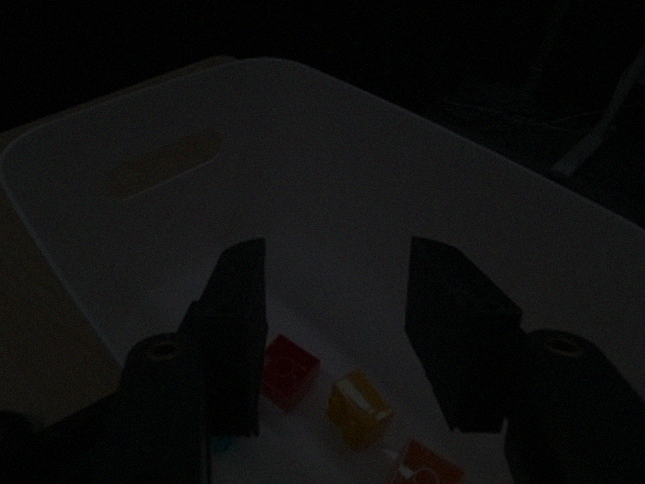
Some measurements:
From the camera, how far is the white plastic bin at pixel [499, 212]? It's 22.1 cm away.
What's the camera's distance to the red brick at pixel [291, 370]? The camera is 25.7 cm from the red brick at pixel [291, 370].
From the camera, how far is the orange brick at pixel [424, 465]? About 22.9 cm.
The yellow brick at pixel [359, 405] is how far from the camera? The depth is 23.7 cm.
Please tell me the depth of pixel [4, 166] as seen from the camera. Somewhere near 18.4 cm.
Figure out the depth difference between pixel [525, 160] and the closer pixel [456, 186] I'd say 144.3 cm.
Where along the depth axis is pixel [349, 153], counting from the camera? Roughly 27.5 cm from the viewpoint.
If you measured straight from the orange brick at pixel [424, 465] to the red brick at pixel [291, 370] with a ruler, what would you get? Best guess: 8.6 cm.
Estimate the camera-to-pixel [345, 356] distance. The depth is 29.4 cm.
